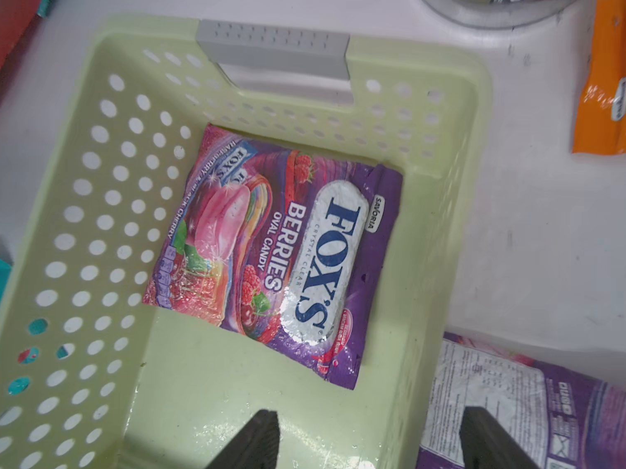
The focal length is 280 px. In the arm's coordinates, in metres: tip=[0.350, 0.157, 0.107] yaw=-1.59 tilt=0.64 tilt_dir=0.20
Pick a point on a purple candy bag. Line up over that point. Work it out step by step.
Purple candy bag: at (279, 257)
Spot straight below the gripper: (383, 364)
Offset right in the picture ≈ -0.066 m
Offset up in the picture ≈ 0.065 m
Picture right, in the arm's axes = (cos(yaw), sin(yaw)) = (cos(-1.59), sin(-1.59)) = (-0.019, -1.000)
Picture up, in the arm's axes = (-sin(yaw), cos(yaw)) = (1.000, -0.019)
Move = offset right · picture right + offset up · picture up = -0.066 · (-0.019, -1.000) + 0.065 · (1.000, -0.019) = (0.066, 0.065) m
Goal = tip + move = (0.350, 0.157) + (0.066, 0.065) = (0.416, 0.222) m
Length of the move = √(0.066² + 0.065²) = 0.093 m
Lined up already (within 0.02 m)? 0.093 ≥ 0.02, so no
